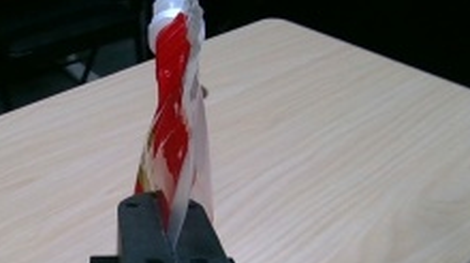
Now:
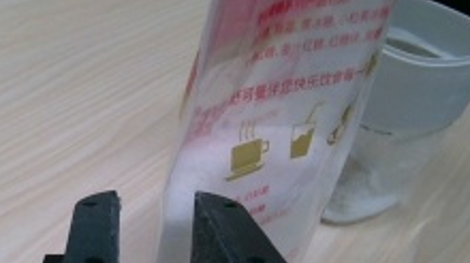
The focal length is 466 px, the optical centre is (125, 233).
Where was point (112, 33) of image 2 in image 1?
[278, 156]
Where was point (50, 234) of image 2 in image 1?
out of view
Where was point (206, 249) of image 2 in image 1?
on the gripper
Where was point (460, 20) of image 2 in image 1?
out of view
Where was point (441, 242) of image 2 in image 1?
out of view
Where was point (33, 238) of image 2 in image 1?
out of view
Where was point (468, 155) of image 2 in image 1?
out of view
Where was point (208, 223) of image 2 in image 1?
on the gripper
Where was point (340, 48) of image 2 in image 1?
out of view
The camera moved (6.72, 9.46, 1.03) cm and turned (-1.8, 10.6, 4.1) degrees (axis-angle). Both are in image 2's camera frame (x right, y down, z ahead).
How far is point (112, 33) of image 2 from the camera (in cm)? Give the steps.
Match in image 1: (278, 156)
Lens distortion: small
Without the rotation = (278, 156) rotated by (1.8, -10.6, -4.1) degrees = (182, 137)
Disparity in y = 137 - 33 = 104 px
Pixels from centre = 137 - 233 = -96 px
Depth = (focal length · move down - pixels from centre · move ahead) / disparity = (466 · 9.46 - (-96) · 1.03) / 104 = (4408.36 - (-98.88)) / 104 = 4507.24 / 104 = 43.3 cm
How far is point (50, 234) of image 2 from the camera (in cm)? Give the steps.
Match in image 1: out of view, so can't triangulate
Depth by eye ≈ 25.4 cm
